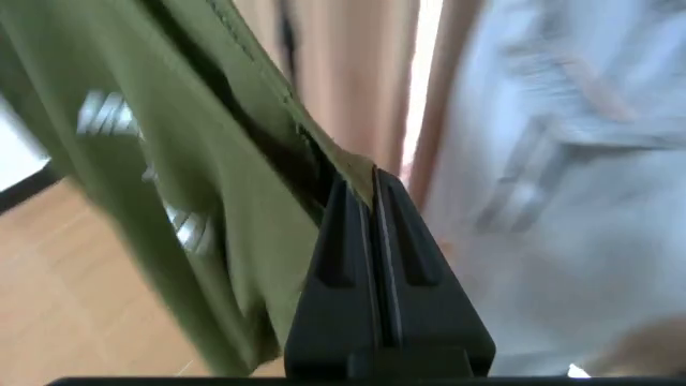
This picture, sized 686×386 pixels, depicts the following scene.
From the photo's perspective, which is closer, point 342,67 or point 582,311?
point 582,311

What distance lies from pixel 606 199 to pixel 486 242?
22.1 cm

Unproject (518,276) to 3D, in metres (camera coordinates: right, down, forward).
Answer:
(0.211, 0.097, 0.418)

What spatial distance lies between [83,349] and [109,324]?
99 millimetres

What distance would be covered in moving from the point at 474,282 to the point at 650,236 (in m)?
0.28

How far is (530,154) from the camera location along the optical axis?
410mm

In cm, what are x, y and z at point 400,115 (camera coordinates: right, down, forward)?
(13.0, -17.7, 78.1)

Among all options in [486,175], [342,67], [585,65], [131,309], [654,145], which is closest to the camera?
[654,145]

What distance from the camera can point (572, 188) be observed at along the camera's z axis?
1.159 ft

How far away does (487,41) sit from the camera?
47.9 cm

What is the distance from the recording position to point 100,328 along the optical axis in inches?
46.52

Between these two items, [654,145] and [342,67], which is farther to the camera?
[342,67]

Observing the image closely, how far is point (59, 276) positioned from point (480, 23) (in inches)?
62.90

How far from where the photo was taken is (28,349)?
45.39 inches

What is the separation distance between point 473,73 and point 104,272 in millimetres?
1423

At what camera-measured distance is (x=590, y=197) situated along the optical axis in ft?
1.08

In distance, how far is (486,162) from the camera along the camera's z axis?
53.8 cm

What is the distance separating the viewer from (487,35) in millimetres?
476

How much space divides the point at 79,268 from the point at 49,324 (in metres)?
0.21

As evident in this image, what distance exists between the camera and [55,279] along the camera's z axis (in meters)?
1.30

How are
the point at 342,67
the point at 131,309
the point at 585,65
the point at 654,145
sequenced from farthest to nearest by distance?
the point at 131,309, the point at 342,67, the point at 585,65, the point at 654,145

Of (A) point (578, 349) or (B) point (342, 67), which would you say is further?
(B) point (342, 67)

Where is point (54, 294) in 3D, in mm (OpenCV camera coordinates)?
(-1047, 360, 1264)
